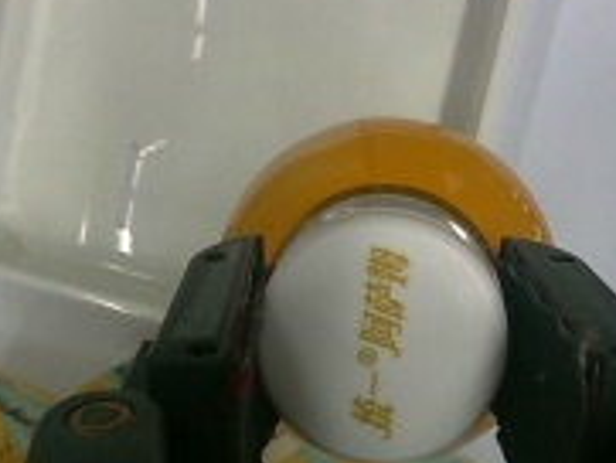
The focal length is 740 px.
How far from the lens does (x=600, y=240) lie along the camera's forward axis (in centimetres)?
28.5

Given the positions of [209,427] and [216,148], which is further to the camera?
[216,148]

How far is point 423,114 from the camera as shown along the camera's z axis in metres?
0.290

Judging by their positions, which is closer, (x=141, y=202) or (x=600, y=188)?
(x=600, y=188)

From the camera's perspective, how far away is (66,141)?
309 mm

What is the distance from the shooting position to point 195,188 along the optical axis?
30.3cm

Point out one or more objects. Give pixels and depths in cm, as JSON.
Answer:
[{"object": "orange bottle", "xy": [376, 331], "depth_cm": 9.1}]

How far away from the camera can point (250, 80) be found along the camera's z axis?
0.978 ft

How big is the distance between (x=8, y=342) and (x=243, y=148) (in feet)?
0.442

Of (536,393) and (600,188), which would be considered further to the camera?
(600,188)

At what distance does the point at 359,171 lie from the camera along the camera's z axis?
4.39 inches

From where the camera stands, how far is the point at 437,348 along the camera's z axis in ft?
0.298

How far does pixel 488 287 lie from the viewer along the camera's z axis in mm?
91

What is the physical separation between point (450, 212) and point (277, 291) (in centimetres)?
3.0

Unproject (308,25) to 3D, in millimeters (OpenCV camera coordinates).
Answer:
(0, -80, 294)

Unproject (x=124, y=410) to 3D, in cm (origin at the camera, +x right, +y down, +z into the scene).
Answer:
(-1.9, 1.8, 7.4)

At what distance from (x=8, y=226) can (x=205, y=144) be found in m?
0.092

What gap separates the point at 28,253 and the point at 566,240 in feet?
0.709
